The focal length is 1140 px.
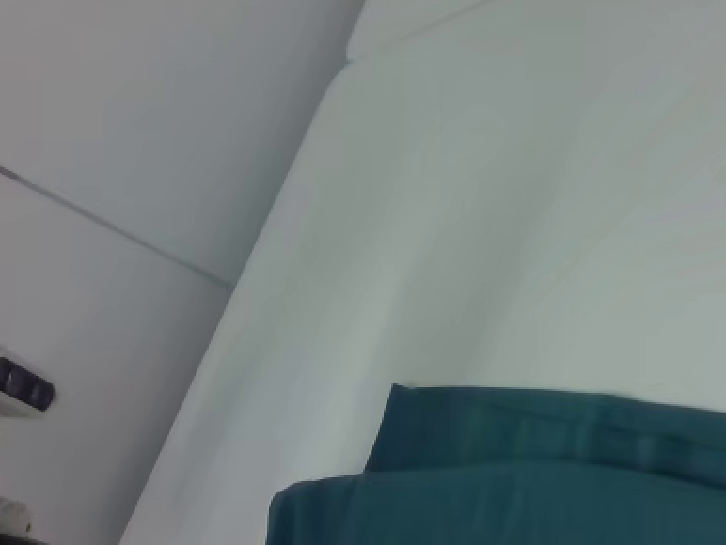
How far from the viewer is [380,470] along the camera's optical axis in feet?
1.97

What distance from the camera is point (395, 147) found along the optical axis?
817 mm

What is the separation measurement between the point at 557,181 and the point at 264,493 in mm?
307

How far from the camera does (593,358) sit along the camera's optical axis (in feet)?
1.60

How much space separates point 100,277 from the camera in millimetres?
1097

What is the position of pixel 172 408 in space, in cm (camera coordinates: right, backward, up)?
(-18.7, -113.0, -13.4)

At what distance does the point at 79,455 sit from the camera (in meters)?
1.10

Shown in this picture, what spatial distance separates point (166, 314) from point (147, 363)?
0.05 meters

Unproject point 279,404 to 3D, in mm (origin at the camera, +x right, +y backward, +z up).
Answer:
(-59, -803, -94)

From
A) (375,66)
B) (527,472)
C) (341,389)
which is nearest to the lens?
(527,472)

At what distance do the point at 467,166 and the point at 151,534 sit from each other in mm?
445

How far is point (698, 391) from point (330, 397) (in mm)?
338

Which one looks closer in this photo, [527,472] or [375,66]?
[527,472]

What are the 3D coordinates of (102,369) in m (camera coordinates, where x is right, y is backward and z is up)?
(-0.249, -1.104, -0.093)

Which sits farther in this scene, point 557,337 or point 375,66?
point 375,66

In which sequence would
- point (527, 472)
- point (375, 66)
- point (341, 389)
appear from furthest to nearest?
point (375, 66)
point (341, 389)
point (527, 472)

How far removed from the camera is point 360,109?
36.93 inches

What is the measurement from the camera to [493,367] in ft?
1.82

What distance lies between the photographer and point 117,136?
1085 millimetres

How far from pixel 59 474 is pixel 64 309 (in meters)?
0.16

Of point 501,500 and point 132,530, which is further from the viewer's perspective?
point 132,530

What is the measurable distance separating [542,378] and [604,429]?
0.07 meters

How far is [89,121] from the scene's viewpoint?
3.523 feet
